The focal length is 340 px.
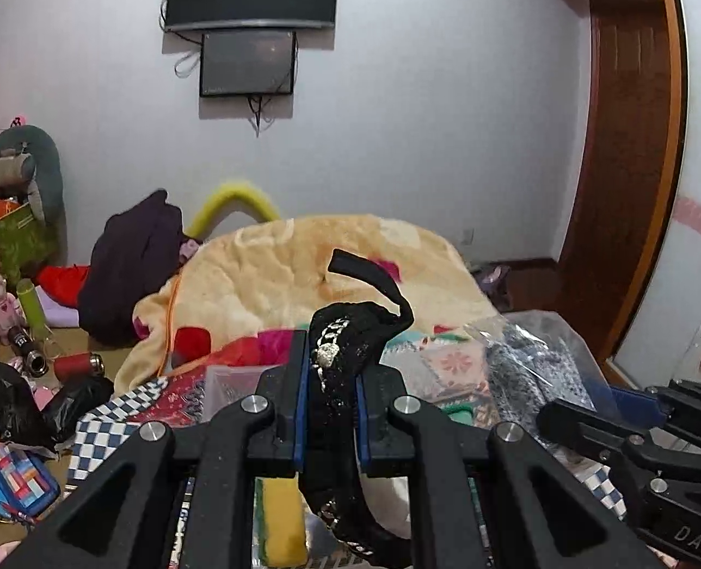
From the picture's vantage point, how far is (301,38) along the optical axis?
3.717 ft

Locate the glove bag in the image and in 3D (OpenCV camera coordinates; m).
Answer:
[528,361], at (0.083, 0.037, 0.138)

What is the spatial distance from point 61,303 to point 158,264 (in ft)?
1.365

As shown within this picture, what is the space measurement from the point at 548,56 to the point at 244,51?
174.9cm

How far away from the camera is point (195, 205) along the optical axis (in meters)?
1.384

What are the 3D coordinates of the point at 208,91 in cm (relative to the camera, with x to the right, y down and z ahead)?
(-56.6, -77.1, 109.2)

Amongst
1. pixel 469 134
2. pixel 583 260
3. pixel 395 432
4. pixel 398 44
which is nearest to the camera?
pixel 395 432

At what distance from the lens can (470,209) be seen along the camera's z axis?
5.872ft

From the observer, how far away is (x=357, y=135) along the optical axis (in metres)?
1.423

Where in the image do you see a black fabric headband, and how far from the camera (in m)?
(348,333), 0.111 m

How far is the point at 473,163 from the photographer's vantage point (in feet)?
5.411

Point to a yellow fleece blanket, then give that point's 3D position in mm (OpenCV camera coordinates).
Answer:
(309, 263), at (-91, -48, 751)

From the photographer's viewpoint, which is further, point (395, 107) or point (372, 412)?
point (395, 107)

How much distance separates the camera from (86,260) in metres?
1.326

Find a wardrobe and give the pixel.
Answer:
(626, 149)

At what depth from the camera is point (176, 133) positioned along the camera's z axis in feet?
3.937

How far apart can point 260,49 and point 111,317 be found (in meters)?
1.131

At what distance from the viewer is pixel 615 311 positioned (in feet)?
5.203

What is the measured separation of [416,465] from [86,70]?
68.65 inches

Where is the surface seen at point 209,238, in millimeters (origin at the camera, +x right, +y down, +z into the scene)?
(-659, -208, 1464)

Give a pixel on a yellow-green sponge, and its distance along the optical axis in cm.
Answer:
(280,525), 16.6 cm
